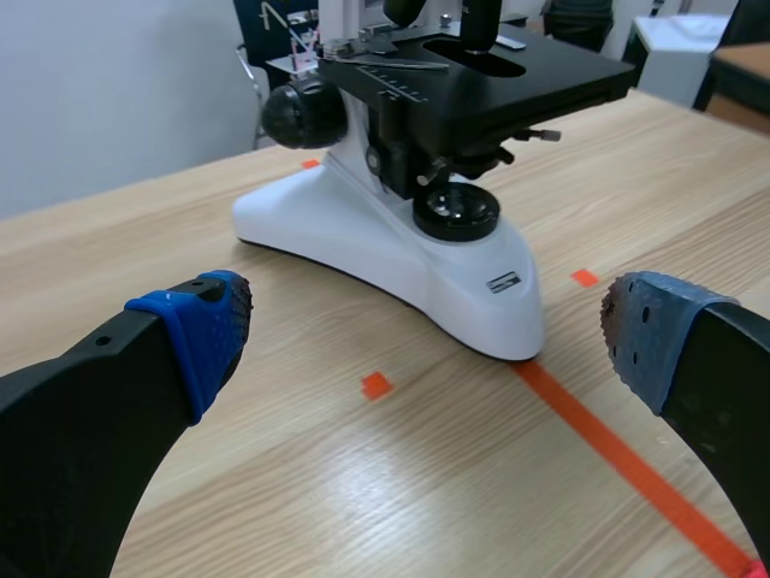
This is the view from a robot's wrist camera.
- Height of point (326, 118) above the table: 127 mm
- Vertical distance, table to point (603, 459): 0 mm
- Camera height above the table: 272 mm
